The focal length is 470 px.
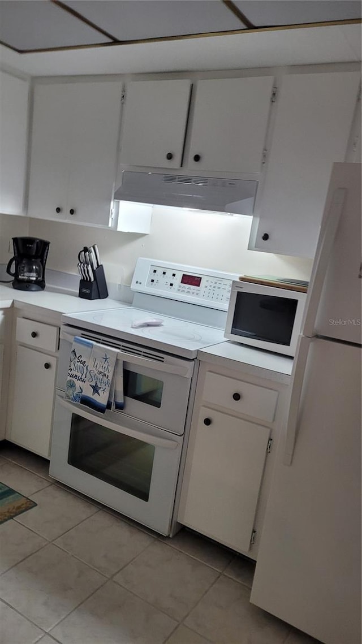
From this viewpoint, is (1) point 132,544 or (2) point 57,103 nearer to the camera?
(1) point 132,544

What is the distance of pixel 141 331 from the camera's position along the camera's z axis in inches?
87.1

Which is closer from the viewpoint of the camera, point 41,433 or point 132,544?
point 132,544

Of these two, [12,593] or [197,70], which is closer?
[12,593]

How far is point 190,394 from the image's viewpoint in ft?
6.74

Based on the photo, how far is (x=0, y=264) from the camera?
3.23 metres

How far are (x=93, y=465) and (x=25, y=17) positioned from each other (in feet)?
6.77

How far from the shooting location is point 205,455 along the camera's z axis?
207cm

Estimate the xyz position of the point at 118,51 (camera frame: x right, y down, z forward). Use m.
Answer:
(-0.29, -1.27, 2.22)

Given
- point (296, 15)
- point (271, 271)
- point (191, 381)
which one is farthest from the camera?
point (271, 271)

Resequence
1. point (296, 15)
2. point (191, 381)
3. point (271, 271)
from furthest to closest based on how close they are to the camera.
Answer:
1. point (271, 271)
2. point (191, 381)
3. point (296, 15)

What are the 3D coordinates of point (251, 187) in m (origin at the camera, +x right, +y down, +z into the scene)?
(0.32, -0.62, 2.17)

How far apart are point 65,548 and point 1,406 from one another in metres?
0.97

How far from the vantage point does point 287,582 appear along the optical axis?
1.72m

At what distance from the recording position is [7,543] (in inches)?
81.3

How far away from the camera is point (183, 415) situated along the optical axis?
206 cm

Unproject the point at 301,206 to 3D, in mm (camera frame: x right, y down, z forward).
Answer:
(527, -506, 2068)

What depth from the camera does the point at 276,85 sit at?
2078 millimetres

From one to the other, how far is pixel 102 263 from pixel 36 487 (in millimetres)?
1389

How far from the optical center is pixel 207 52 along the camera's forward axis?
208 cm

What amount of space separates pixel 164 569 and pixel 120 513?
0.42 metres

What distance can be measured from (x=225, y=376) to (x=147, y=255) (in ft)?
3.79

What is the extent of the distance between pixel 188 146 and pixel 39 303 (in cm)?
114
